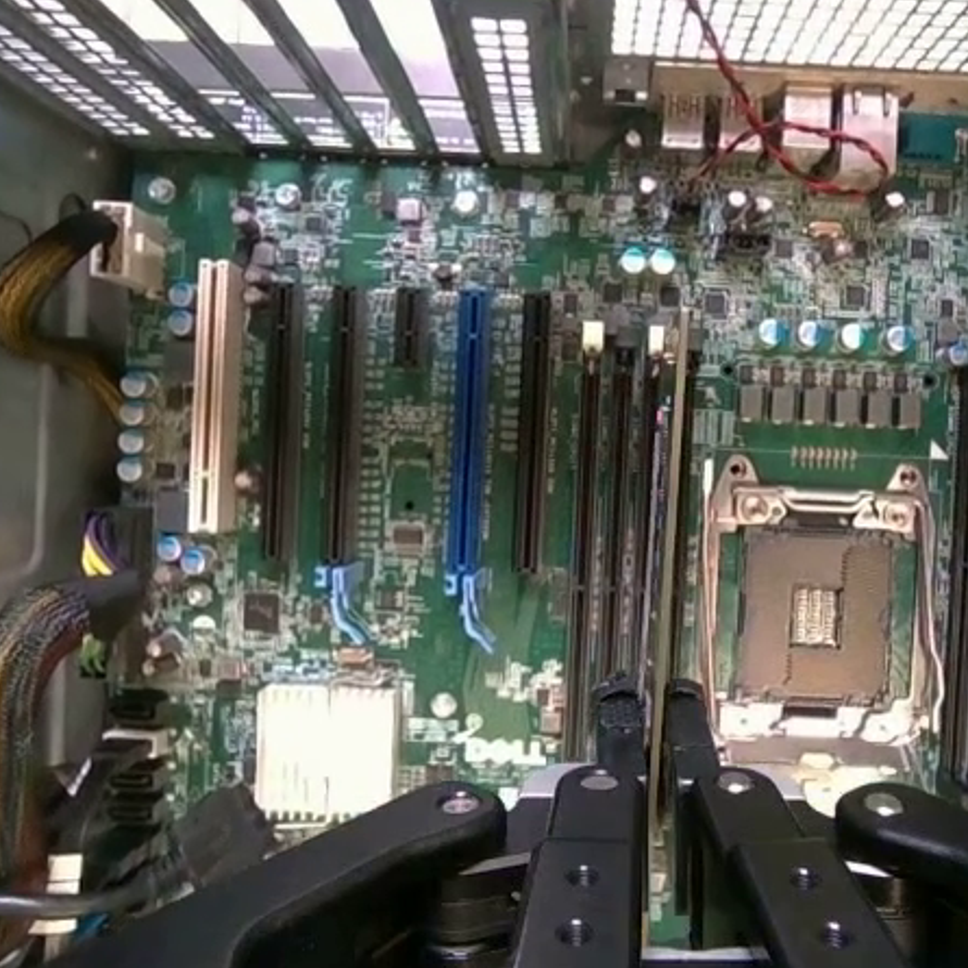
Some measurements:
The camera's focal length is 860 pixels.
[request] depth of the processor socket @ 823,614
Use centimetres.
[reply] 28.1 centimetres
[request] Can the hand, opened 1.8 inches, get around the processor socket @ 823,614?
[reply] no
